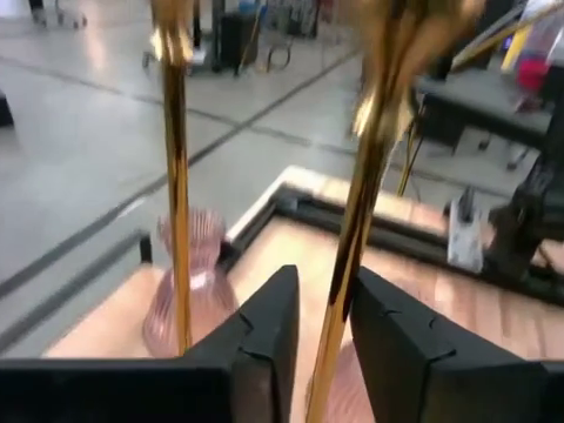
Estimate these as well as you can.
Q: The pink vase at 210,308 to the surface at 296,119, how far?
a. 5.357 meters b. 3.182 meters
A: b.
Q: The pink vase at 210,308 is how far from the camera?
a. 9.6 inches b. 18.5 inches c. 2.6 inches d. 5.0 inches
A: a.
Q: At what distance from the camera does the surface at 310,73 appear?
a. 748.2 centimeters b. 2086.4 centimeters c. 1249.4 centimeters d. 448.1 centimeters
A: d.
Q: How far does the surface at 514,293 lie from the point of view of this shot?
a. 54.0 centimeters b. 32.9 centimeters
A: a.
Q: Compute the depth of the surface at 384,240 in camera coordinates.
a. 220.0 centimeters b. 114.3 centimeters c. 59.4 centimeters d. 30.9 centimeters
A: c.
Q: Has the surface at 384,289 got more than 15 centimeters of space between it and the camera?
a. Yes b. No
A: b.
